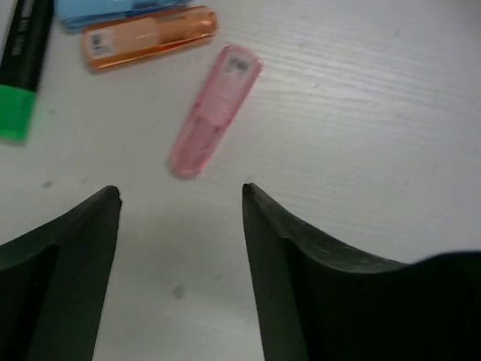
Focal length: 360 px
The estimated length of the pink cap at [237, 69] is 3 inches.
The estimated width of the pink cap at [237, 69] is 1 inch.
